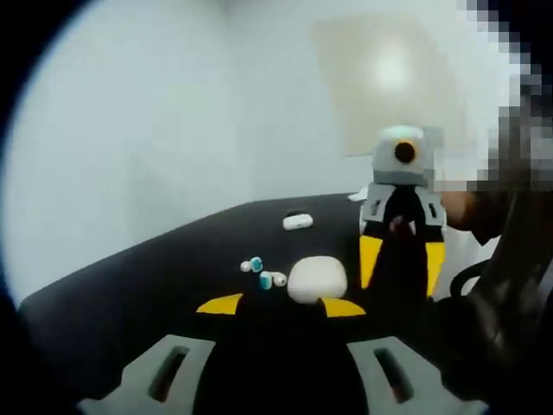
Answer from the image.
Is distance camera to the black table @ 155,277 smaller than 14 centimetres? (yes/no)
no
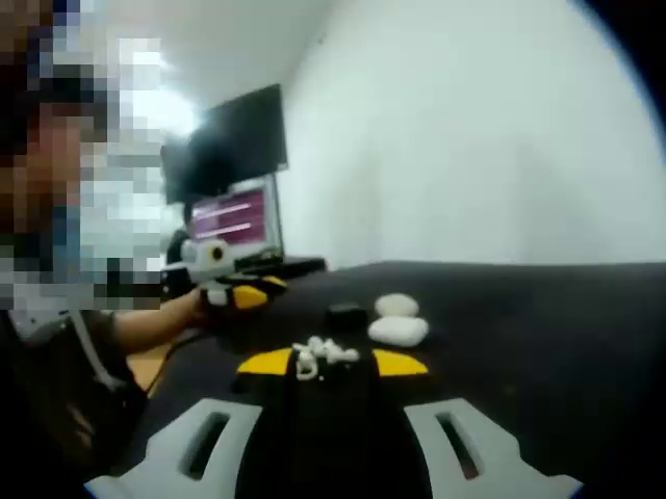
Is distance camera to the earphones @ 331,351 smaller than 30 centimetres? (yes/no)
yes
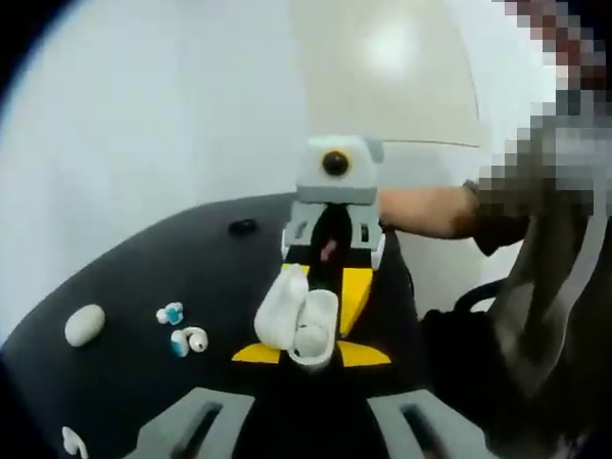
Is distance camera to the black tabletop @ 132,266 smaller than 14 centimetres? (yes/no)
no
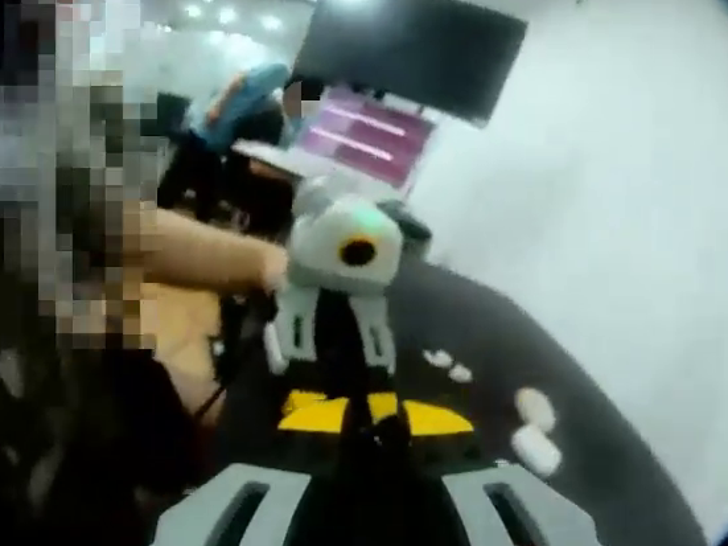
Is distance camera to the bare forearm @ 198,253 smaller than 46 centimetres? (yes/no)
yes
